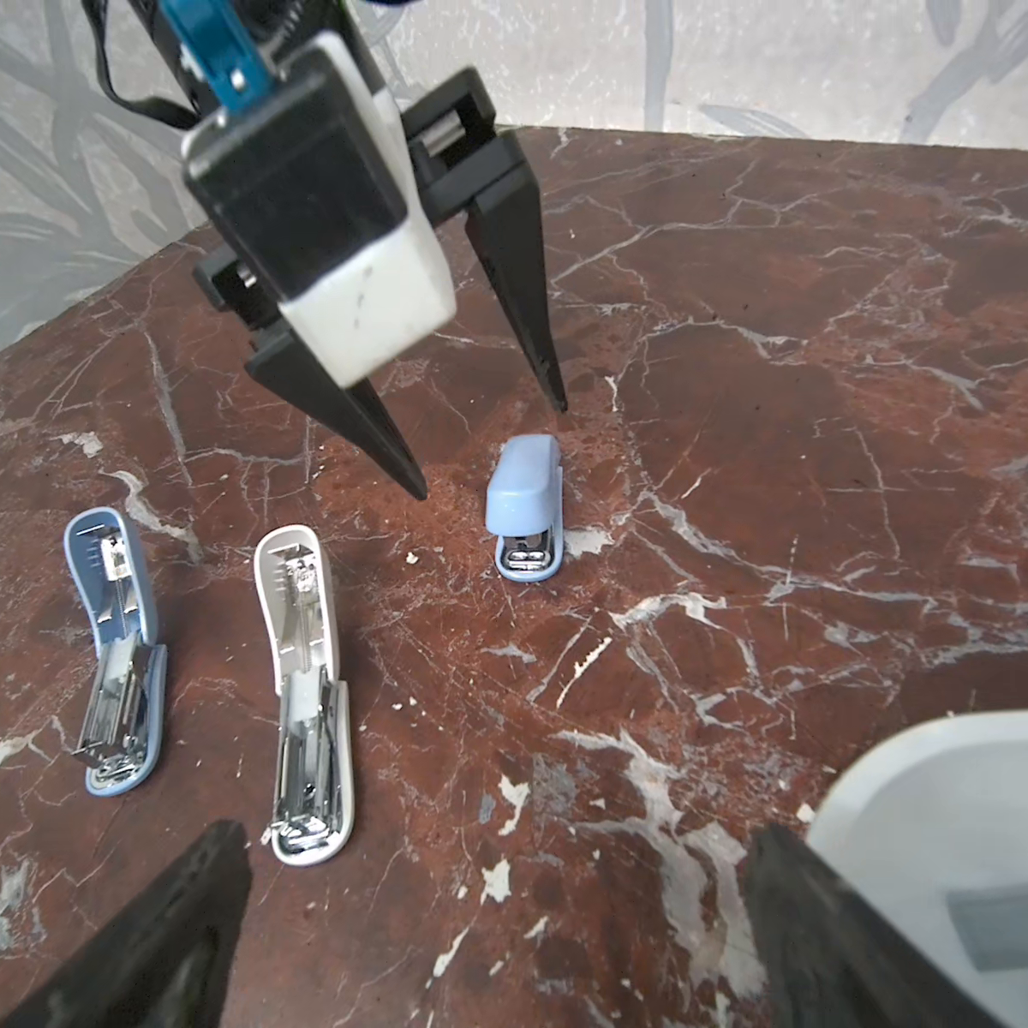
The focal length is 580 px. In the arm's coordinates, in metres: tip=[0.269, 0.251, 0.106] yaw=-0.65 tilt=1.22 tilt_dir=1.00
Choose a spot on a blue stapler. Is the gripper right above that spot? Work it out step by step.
Blue stapler: pixel (118, 747)
Where the gripper would land: (558, 948)
Gap right in the picture ≈ -0.157 m
Gap up in the picture ≈ 0.063 m
Picture right, in the arm's axes = (cos(yaw), sin(yaw)) = (cos(-0.65), sin(-0.65)) = (0.796, -0.605)
Picture up, in the arm's axes = (-sin(yaw), cos(yaw)) = (0.605, 0.796)
Move = gap right × picture right + gap up × picture up = -0.157 × (0.796, -0.605) + 0.063 × (0.605, 0.796) = (-0.087, 0.145) m
New position = tip + move = (0.269, 0.251) + (-0.087, 0.145) = (0.182, 0.396) m
Distance to move = √((-0.087)² + 0.145²) = 0.169 m
Lined up (within 0.02 m)? 0.169 ≥ 0.02, so no
